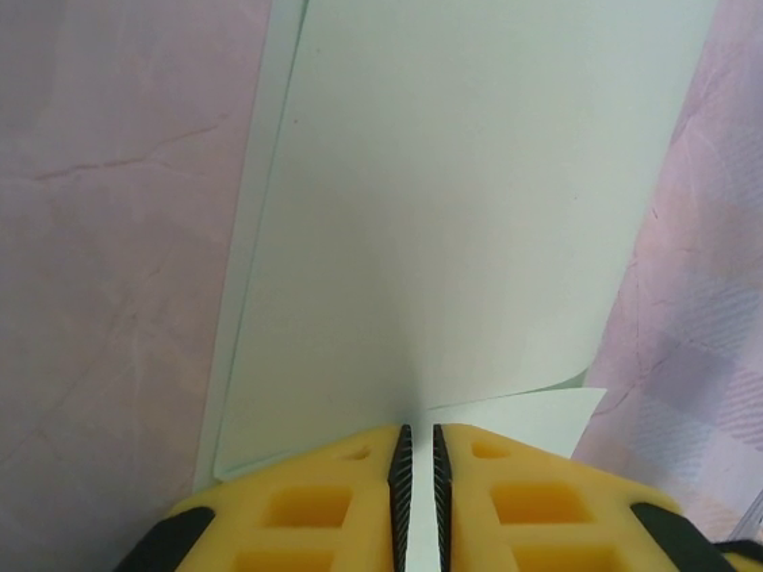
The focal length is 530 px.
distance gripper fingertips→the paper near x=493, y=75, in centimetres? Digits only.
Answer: 6.4
